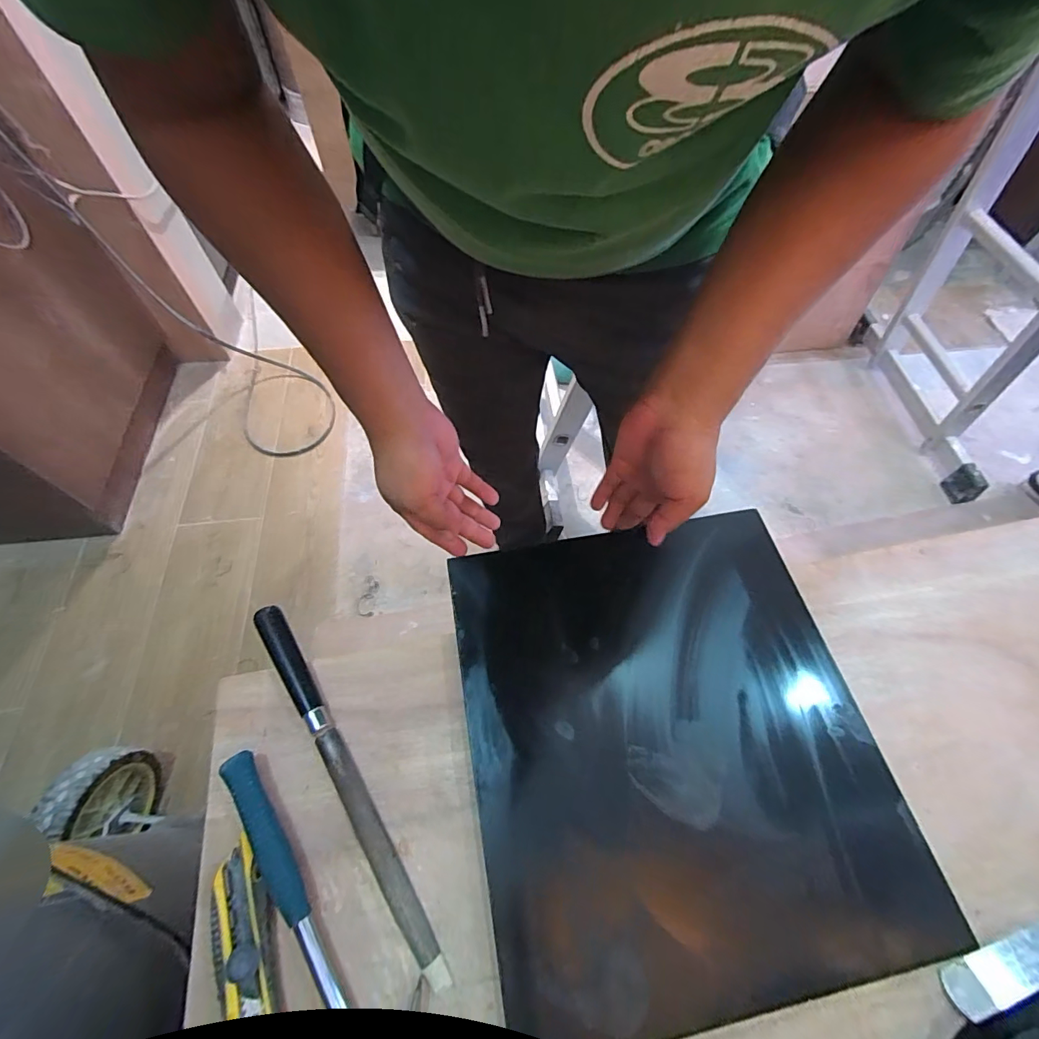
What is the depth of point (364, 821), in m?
0.378
